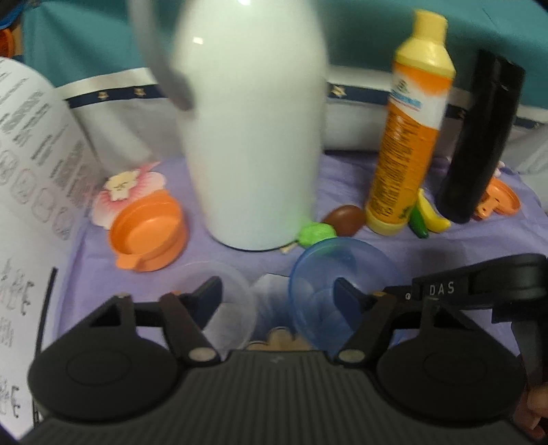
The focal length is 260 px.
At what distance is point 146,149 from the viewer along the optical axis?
364 mm

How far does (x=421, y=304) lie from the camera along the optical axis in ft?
0.28

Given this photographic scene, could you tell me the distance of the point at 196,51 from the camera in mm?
143

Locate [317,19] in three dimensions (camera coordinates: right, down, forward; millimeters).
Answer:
(34, -165, 160)

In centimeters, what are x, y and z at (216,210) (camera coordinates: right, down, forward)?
(-5.9, -0.9, 24.7)

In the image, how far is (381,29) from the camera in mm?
212

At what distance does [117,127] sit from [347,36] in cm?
36.1

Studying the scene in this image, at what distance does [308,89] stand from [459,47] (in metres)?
0.22

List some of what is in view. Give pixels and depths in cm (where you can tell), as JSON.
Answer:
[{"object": "orange bottle", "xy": [407, 144], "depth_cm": 19.8}, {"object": "blue bowl", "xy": [317, 285]}, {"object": "yellow toy", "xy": [431, 216], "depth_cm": 27.9}, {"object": "purple cloth", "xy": [479, 240], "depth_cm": 26.3}, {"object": "green toy", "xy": [316, 233], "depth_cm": 25.7}, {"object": "brown toy", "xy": [346, 219], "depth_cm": 27.7}]

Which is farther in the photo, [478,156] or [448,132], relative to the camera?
[448,132]

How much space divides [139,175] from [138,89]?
133mm

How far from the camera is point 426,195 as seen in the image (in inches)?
13.02

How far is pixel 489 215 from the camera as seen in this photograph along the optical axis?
0.29 meters

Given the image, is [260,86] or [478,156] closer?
[260,86]

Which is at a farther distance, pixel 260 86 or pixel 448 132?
pixel 448 132

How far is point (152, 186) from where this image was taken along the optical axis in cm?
33.5

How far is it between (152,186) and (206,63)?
0.780 ft

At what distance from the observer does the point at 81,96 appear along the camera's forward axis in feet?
0.96
